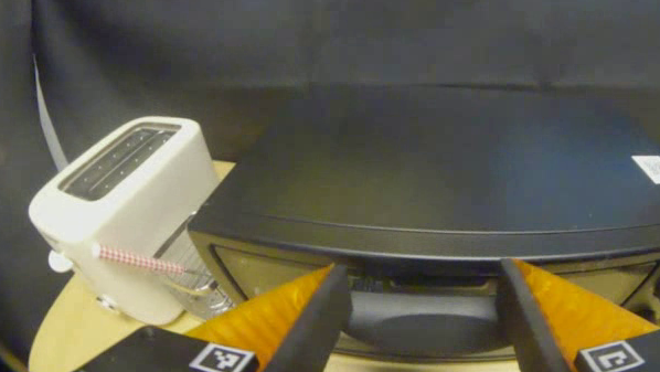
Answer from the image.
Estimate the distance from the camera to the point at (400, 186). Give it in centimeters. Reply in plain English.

I'd say 21.4 centimeters.

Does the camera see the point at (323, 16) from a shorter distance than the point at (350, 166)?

No.

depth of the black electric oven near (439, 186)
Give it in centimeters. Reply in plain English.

20.8 centimeters or so.

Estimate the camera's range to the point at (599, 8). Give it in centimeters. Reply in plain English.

It's roughly 29.2 centimeters from the lens.

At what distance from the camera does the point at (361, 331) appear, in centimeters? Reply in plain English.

Maybe 15.3 centimeters.

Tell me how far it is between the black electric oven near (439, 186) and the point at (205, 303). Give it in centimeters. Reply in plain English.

24.0 centimeters

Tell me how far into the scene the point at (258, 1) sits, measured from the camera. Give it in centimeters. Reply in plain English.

The depth is 39.9 centimeters.

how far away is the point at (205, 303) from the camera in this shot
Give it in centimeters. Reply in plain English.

The point at (205, 303) sits about 29.8 centimeters away.

